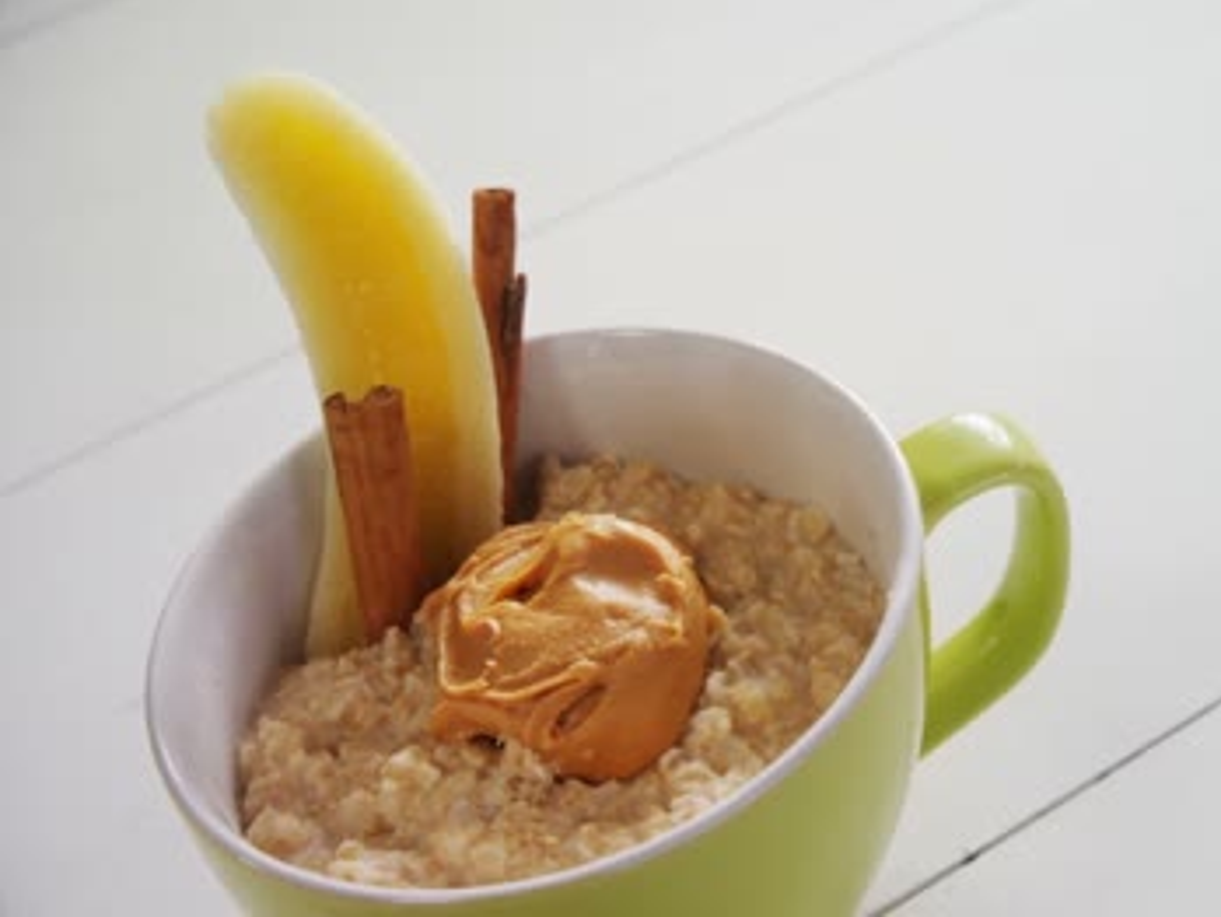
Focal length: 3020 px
Report the depth value at the mug handle. Report lengths in centimeters.
Approximately 46.7 cm.

Could you estimate how far the cinnamon stick @ (502, 316) is from the camera in centimeters?
Approximately 46.2 cm.

Figure out the length of the oatmeal porridge. Report lengths in centimeters.
Approximately 9.5 cm.

